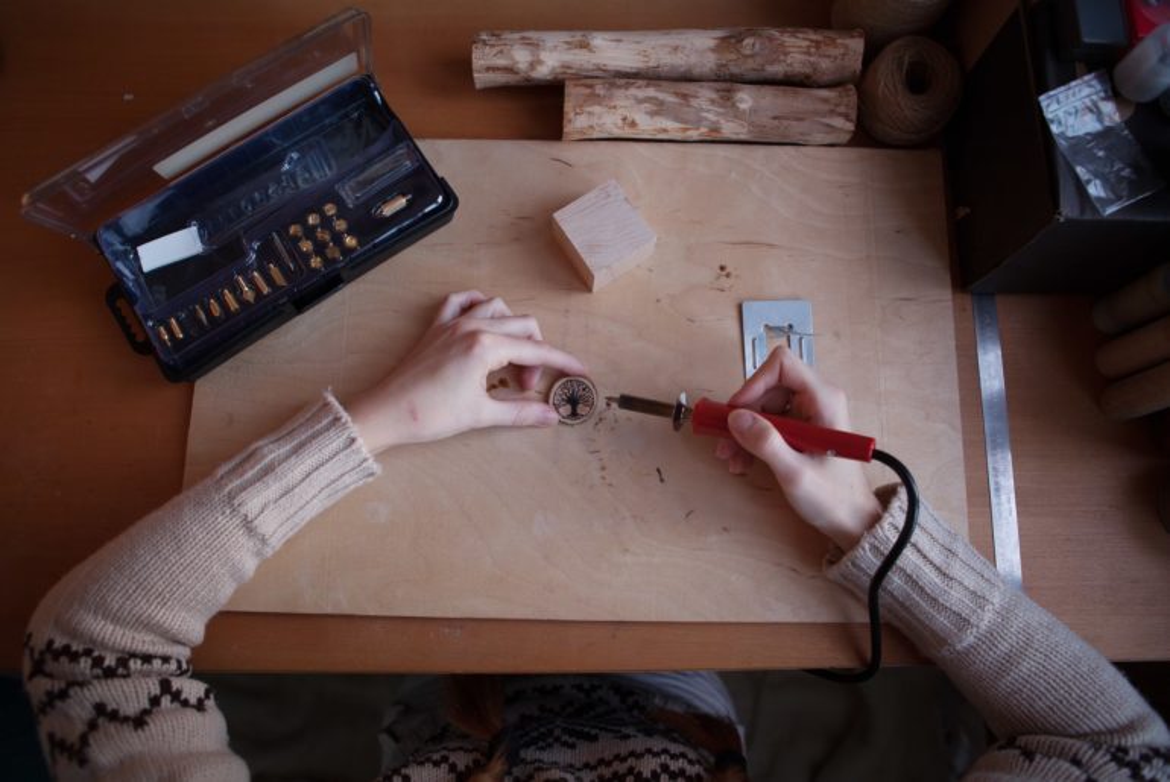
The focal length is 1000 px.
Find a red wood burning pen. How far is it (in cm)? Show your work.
Location: (786, 425)
Endpoints: (607, 398), (874, 447)
Size in pixels = √((874 − 607)² + (447 − 398)²) = 271 px
Actual size ≈ 17.9 cm
Distance = focal length × actual size / size in pixels = 1000 × 17.9 / 271 = 66.1 cm
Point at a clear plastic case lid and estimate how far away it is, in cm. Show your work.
Location: (201, 128)
Endpoints: (37, 222), (368, 31)
Size in pixels = √((368 − 37)² + (222 − 31)²) = 382 px
Actual size ≈ 28.1 cm
Distance = focal length × actual size / size in pixels = 1000 × 28.1 / 382 = 73.6 cm
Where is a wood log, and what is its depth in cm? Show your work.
Location: (669, 55)
Endpoints: (471, 58), (860, 55)
Size in pixels = √((860 − 471)² + (58 − 55)²) = 389 px
Actual size ≈ 29.4 cm
Distance = focal length × actual size / size in pixels = 1000 × 29.4 / 389 = 75.6 cm
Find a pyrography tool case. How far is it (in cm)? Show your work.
Location: (249, 201)
Endpoints: (107, 295), (395, 119)
Size in pixels = √((395 − 107)² + (295 − 119)²) = 338 px
Actual size ≈ 24.6 cm
Distance = focal length × actual size / size in pixels = 1000 × 24.6 / 338 = 72.8 cm
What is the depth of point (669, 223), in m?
0.752
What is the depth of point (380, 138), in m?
0.738
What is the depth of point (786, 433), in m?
0.660
